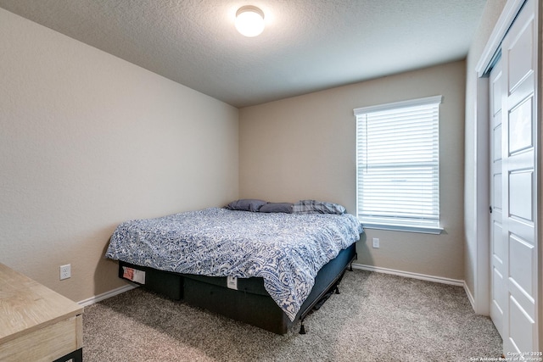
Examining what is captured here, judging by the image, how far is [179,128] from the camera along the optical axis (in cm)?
321

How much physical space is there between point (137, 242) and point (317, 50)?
2506 mm

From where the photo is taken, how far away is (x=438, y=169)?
2.78m

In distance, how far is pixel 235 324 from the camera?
6.35ft

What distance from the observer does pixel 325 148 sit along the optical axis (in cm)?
344

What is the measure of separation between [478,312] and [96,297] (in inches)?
134

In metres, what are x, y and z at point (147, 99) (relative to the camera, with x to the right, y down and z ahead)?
(-1.43, -0.94, 2.84)

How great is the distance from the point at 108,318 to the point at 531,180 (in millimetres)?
2940

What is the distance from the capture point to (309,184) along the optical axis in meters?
3.56

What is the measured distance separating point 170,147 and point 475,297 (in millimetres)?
3450

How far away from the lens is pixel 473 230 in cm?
217

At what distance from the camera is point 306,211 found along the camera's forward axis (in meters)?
3.25

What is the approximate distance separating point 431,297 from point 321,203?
57.9 inches

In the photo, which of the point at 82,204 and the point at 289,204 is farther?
the point at 289,204

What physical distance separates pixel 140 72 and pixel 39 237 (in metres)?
1.89

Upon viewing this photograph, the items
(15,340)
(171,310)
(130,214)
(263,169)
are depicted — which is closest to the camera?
(15,340)

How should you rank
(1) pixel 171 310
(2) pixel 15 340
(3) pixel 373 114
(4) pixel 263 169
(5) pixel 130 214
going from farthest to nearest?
1. (4) pixel 263 169
2. (3) pixel 373 114
3. (5) pixel 130 214
4. (1) pixel 171 310
5. (2) pixel 15 340

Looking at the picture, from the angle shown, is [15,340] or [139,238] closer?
[15,340]

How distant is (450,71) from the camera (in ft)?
8.89

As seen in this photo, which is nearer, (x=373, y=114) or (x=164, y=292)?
(x=164, y=292)

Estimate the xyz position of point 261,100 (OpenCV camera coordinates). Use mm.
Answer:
(-153, -1263, 3869)

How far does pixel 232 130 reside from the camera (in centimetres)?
414

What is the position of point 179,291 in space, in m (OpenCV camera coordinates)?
(-0.78, 0.93, 2.09)
